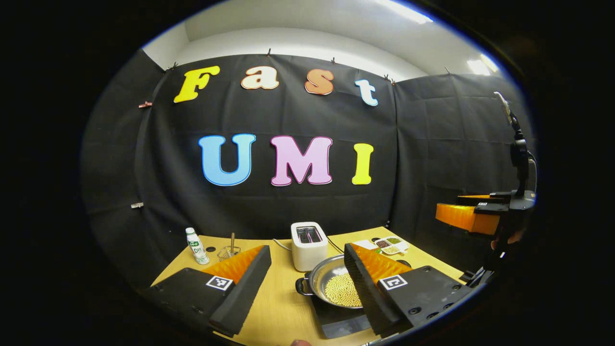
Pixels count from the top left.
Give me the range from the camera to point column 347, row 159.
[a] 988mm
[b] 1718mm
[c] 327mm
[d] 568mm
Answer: a
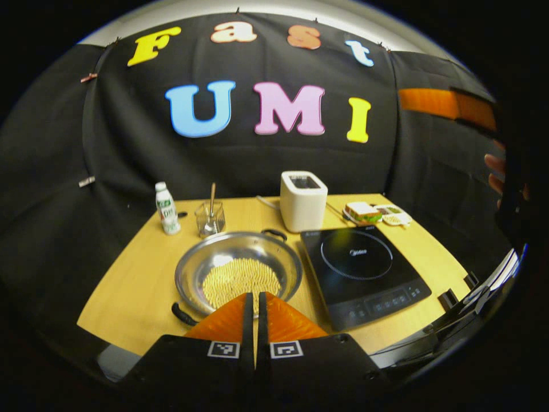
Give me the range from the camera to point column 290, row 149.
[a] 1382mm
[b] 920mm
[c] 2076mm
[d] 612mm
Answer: b
